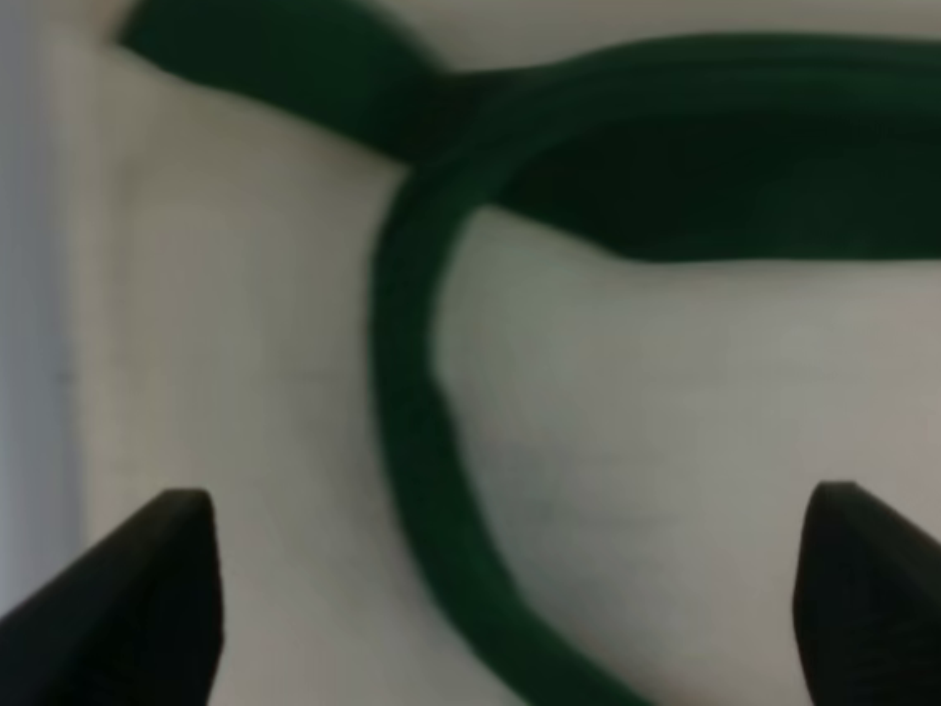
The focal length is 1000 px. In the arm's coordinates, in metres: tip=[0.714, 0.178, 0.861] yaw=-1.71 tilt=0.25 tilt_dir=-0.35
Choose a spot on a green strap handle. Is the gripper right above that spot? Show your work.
Green strap handle: pixel (706, 147)
Going straight down, the gripper lands at: (468, 359)
Error right in the picture ≈ 0.051 m
Error up in the picture ≈ 0.051 m
Picture right, in the arm's axes = (cos(yaw), sin(yaw)) = (cos(-1.71), sin(-1.71)) = (-0.139, -0.990)
Picture up, in the arm's axes = (-sin(yaw), cos(yaw)) = (0.990, -0.139)
Move = error right · picture right + error up · picture up = 0.051 · (-0.139, -0.990) + 0.051 · (0.990, -0.139) = (0.043, -0.058) m
New position = tip + move = (0.714, 0.178) + (0.043, -0.058) = (0.757, 0.120) m
Length of the move = √(0.043² + (-0.058)²) = 0.072 m
Lined up (within 0.02 m)? 0.072 ≥ 0.02, so no
